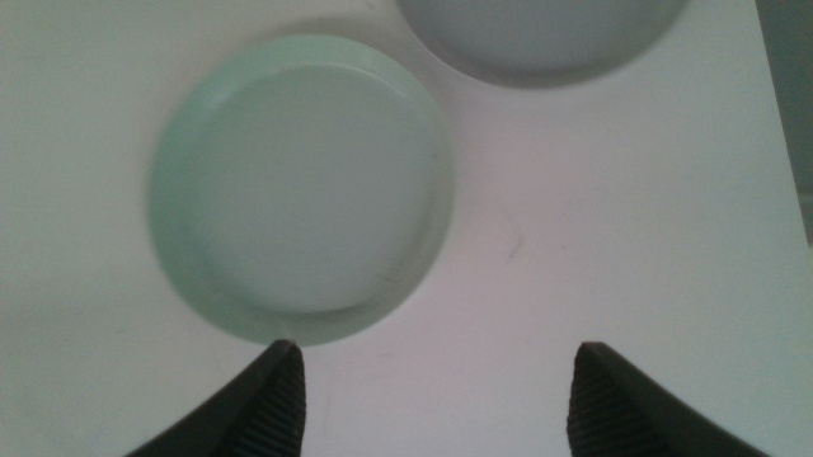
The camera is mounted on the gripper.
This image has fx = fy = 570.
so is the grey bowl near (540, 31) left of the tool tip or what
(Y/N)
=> N.
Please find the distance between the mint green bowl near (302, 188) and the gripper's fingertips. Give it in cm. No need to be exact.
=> 25 cm.
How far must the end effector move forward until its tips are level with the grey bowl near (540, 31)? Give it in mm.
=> 268 mm.
